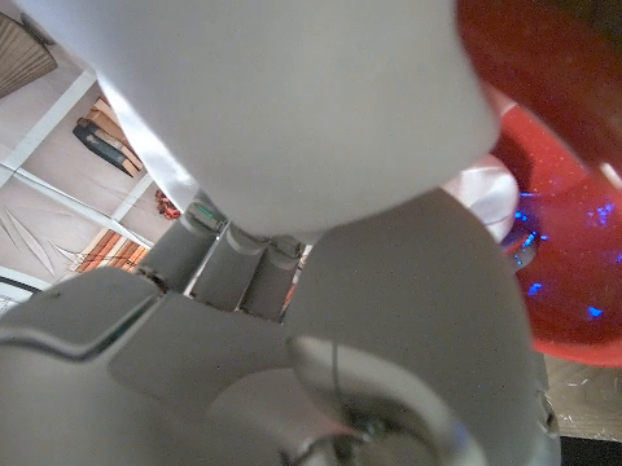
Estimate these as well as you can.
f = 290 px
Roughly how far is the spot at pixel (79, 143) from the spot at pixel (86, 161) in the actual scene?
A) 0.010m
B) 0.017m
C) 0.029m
C)

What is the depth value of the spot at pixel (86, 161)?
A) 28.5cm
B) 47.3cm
B)

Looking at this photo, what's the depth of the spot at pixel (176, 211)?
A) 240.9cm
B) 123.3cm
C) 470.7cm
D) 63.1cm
D)

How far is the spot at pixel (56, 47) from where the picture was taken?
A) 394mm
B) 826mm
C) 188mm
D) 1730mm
A)

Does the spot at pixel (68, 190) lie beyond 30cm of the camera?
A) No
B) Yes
B)

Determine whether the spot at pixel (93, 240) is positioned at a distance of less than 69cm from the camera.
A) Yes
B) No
A)

